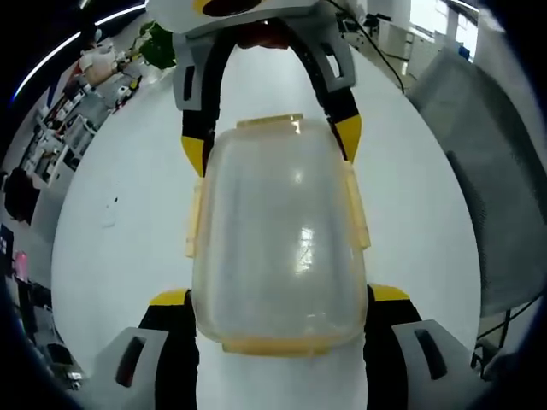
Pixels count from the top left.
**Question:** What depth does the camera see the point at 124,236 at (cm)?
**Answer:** 21.0 cm.

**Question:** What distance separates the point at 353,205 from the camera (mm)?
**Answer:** 107 mm.

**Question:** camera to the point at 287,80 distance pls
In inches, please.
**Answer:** 12.4 in.

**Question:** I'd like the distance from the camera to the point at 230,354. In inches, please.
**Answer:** 5.3 in.

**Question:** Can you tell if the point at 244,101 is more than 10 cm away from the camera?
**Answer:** Yes.

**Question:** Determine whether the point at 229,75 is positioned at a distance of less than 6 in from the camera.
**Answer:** No.

